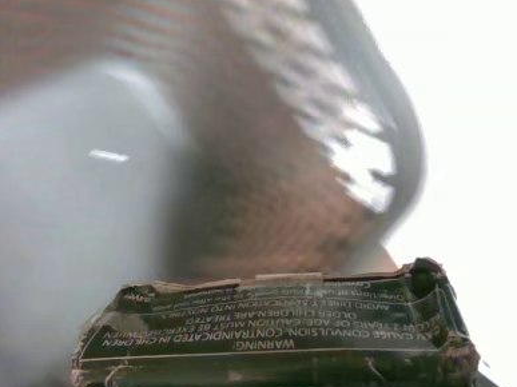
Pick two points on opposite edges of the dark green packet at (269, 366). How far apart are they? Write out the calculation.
Actual size ≈ 5.9 cm
Endpoints: (73, 371), (477, 362)
Size in the image = √((477 - 73)² + (371 - 362)²) = 404 px
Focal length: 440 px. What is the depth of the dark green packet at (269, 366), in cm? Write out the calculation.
Depth = focal length × actual size / size in the image = 440 × 5.9 / 404 = 6.4 cm
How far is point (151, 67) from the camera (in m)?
0.46
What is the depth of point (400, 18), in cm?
44.8
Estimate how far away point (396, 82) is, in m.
0.49
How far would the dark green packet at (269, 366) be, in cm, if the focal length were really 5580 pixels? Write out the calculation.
Depth = focal length × actual size / size in the image = 5580 × 5.9 / 404 = 81.5 cm
